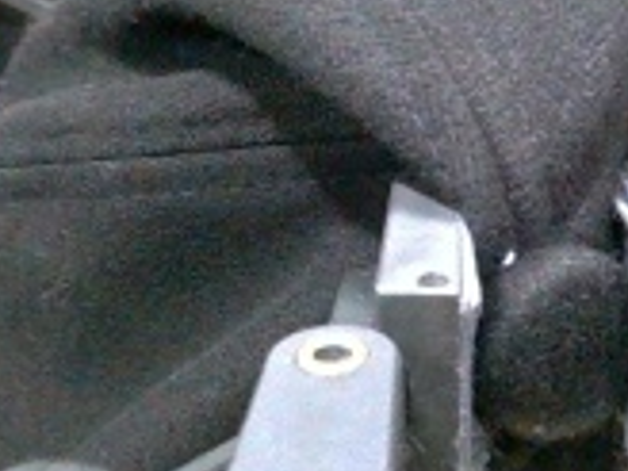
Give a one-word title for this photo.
Fabric
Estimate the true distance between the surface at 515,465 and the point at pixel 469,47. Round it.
5 cm.
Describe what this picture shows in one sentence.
A close-up, slightly blurry view of dark grey fabric with folds and a seam, with silver-grey metal gripper parts in front of it.
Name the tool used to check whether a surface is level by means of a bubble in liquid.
A spirit level
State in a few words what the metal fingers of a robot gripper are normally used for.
Grasping and holding objects
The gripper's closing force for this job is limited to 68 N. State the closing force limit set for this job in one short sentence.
The closing force limit is 68 N.
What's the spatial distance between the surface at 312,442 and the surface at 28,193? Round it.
6 cm.
